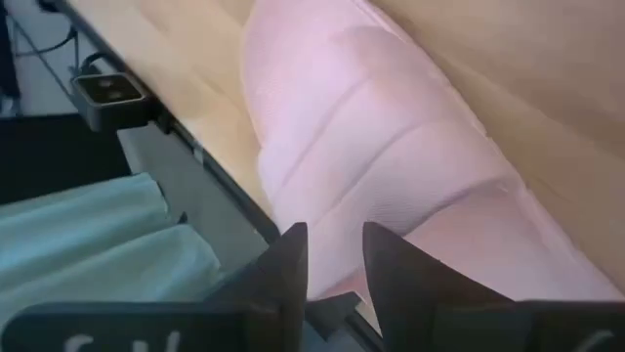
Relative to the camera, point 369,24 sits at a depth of 0.12 m.
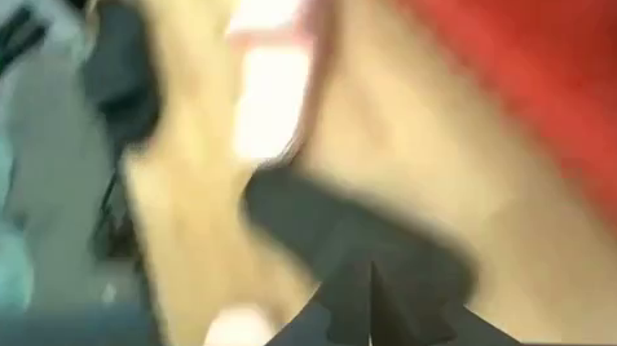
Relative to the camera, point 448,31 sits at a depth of 0.40 m.
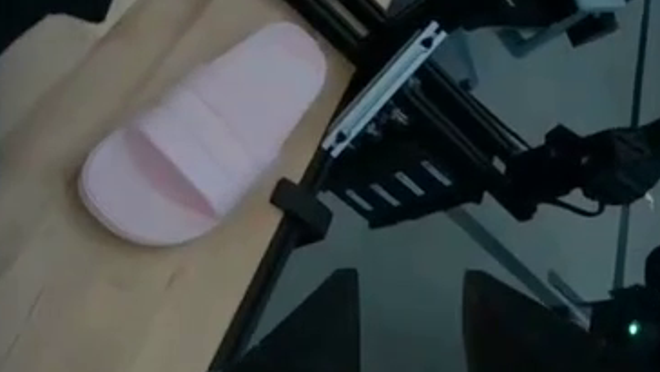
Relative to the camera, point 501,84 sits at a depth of 2.26 m.
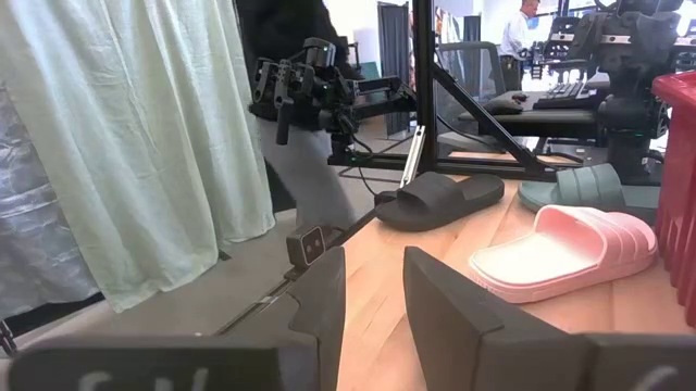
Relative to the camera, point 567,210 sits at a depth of 0.42 m.
